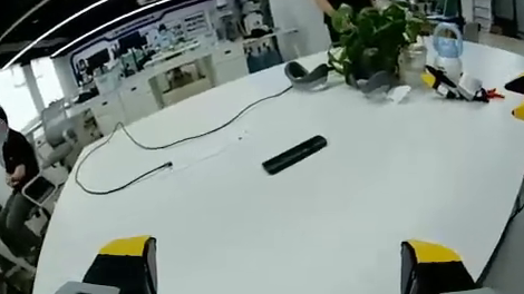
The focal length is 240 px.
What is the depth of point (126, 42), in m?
3.942
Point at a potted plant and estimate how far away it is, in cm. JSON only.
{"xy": [375, 39], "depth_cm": 65.1}
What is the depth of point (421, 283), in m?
0.061
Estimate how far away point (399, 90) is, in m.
0.617
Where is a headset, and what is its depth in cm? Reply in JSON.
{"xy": [307, 75], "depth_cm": 80.4}
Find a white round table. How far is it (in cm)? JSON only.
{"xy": [280, 251], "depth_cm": 30.5}
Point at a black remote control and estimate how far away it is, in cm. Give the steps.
Position in the image: (294, 155)
Opposite edges: (265, 170), (325, 139)
Size in pixels = √((325 − 265)² + (170 − 139)²) = 68 px
Physical size ≈ 15.1 cm
Distance from the camera = focal length × physical size / size in pixels = 240 × 15.1 / 68 = 53.3 cm
